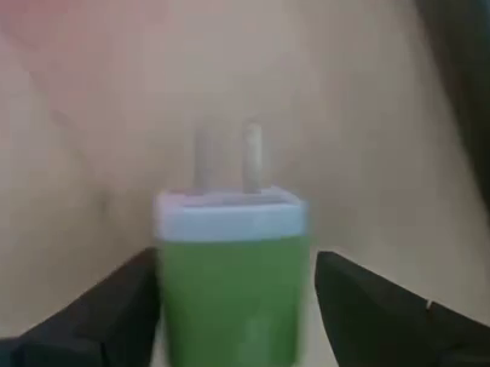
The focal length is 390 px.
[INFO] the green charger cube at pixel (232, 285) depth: 87 millimeters
